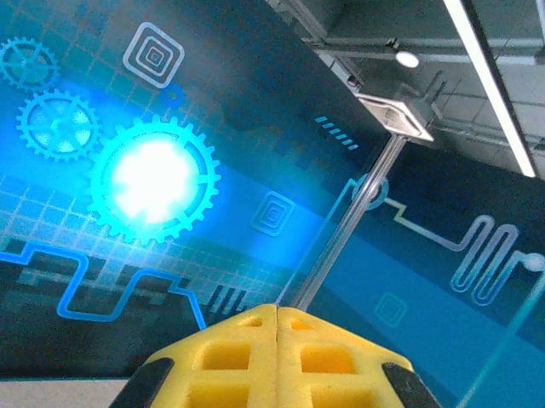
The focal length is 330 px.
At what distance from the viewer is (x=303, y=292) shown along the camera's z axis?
1076mm

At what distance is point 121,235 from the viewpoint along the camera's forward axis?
70.1 cm

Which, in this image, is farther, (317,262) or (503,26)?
(503,26)

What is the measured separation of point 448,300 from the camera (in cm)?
80.3

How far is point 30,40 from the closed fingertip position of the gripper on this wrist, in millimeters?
626

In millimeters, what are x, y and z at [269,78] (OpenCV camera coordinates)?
(-7, -284, 751)

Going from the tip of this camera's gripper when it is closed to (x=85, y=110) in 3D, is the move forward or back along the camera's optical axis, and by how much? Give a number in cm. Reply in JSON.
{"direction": "forward", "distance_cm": 48.7}

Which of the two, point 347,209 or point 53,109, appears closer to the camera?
point 53,109

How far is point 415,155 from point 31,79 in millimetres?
932

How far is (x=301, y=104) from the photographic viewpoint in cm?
82.4

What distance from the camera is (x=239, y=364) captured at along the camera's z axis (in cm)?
7.2

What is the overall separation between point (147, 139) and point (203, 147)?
0.390 ft

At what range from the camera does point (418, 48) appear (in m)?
2.775

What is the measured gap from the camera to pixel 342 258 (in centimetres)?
104.4

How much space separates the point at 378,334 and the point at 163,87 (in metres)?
0.808

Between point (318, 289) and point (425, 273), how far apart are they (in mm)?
339

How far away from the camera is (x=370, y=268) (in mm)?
973

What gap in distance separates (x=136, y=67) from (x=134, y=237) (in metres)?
0.348

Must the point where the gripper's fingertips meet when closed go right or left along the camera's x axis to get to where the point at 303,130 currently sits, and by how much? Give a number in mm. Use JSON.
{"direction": "right", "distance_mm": 79}

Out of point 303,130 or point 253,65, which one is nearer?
point 253,65

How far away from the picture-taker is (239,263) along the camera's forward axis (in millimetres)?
913

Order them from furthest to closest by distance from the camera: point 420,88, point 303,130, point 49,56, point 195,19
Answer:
point 420,88
point 303,130
point 195,19
point 49,56

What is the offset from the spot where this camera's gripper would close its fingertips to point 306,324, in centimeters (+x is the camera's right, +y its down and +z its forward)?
(0.7, -0.5, -1.4)

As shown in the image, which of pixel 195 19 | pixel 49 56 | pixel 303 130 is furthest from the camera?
pixel 303 130

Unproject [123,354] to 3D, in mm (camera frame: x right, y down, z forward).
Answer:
(-370, 373, 814)

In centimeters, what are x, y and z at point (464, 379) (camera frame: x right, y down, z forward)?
(43.0, 39.4, 73.3)

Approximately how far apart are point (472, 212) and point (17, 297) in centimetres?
102.4
